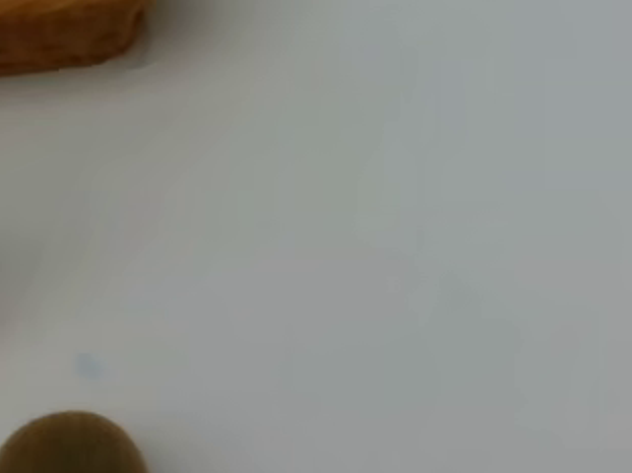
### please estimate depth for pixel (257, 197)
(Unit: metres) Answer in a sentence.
The z-distance from the camera to pixel (257, 197) is 0.485 m.

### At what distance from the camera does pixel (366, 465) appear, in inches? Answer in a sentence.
The camera sees pixel (366, 465) at a depth of 16.2 in.

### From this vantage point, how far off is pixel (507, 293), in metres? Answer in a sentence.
Looking through the camera, pixel (507, 293) is about 0.452 m away.

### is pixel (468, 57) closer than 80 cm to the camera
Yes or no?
yes

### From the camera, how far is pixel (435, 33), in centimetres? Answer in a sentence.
Along the camera's viewing axis, pixel (435, 33) is 53.8 cm out.

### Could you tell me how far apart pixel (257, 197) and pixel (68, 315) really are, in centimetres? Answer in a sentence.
The segment joining pixel (257, 197) and pixel (68, 315) has a length of 8.8 cm.

